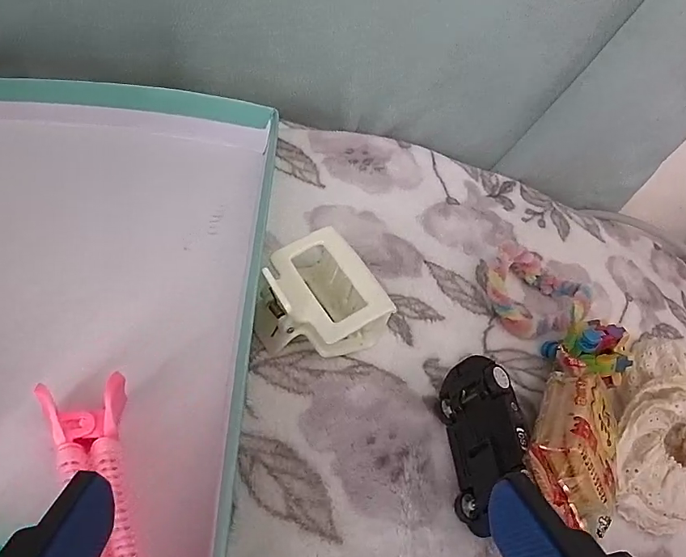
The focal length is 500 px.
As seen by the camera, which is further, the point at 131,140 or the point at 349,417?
the point at 131,140

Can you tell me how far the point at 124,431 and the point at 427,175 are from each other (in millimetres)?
249

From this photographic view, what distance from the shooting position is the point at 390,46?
11.19 inches

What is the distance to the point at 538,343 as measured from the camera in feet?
0.882

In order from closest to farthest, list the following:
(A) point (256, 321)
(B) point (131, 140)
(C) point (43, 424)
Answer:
(C) point (43, 424) < (A) point (256, 321) < (B) point (131, 140)

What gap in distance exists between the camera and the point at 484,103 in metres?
0.312

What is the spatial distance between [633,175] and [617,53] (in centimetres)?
11.1

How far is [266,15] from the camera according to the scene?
0.868ft

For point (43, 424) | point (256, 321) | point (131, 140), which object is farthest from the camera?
point (131, 140)

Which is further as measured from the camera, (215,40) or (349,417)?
(215,40)

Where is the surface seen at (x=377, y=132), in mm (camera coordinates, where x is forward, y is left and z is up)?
(339, -25, 103)

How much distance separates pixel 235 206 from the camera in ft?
0.887

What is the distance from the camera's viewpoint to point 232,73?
29.6 cm

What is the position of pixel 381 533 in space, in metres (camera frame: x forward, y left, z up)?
(0.175, -0.017, -0.098)

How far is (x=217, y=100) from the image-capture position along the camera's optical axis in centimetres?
28.7

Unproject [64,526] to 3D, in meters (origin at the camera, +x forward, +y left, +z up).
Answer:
(0.071, 0.050, -0.044)

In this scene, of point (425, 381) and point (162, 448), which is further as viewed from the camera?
point (425, 381)

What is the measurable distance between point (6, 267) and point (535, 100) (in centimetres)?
32.9

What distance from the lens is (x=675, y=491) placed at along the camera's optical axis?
0.628 feet

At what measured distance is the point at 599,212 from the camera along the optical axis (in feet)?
1.204

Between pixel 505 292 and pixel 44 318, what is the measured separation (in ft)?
0.801

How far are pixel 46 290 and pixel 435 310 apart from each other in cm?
19.6

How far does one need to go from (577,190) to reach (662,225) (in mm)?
105
